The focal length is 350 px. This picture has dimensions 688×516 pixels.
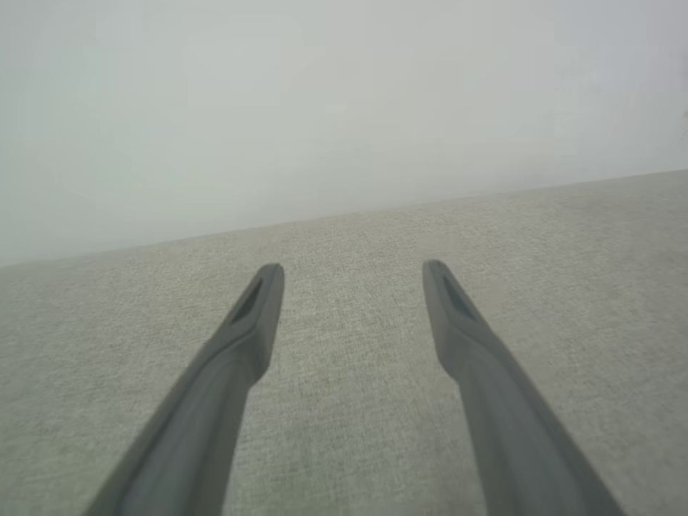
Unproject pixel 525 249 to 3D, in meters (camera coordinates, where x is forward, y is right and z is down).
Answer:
(0.246, 0.133, -0.007)

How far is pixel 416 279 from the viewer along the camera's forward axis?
22.7 cm

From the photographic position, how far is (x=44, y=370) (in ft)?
0.63

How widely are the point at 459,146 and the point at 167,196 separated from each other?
1.376 feet

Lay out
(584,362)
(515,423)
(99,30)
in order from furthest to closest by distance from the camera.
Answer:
(99,30), (584,362), (515,423)

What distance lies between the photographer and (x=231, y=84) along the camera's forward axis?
43.1 cm

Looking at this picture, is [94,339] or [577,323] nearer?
[577,323]

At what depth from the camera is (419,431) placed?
14.1 centimetres

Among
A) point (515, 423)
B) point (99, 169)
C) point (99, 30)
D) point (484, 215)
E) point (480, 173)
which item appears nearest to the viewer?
point (515, 423)

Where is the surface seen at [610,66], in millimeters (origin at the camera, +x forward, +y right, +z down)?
(474, 398, -288)

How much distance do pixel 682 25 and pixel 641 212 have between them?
0.44 metres

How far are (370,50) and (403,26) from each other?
0.163 ft

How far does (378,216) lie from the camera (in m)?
0.33

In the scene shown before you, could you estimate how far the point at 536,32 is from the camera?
0.44 meters

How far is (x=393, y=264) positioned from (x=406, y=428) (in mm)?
122

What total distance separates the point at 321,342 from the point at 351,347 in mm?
17

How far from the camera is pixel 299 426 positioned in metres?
0.15

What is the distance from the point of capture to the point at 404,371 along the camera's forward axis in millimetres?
166

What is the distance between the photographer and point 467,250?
0.828 feet

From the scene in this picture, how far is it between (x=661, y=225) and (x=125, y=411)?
381 millimetres

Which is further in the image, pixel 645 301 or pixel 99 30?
pixel 99 30

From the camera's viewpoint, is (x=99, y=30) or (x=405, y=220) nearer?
(x=405, y=220)

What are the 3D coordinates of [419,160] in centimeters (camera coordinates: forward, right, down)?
(51.0, 11.3, -14.6)
